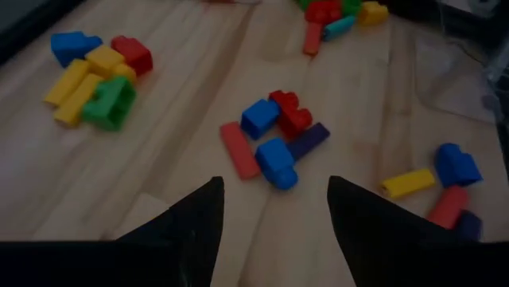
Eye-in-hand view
Operator: After a 180-degree roll of the camera about its lens axis, is the short yellow block located at (400, 186) pictured to the left or right of the red block located at (232, 135)?
Robot: left
Operator: If I drag the red block located at (232, 135) straight away from the green block located at (106, 108), which way does it move in the image, left or right?
Robot: right
Operator: A tool is carried from the green block located at (106, 108) straight over to the short yellow block located at (400, 186). Does it head left or right in the picture?
Robot: right
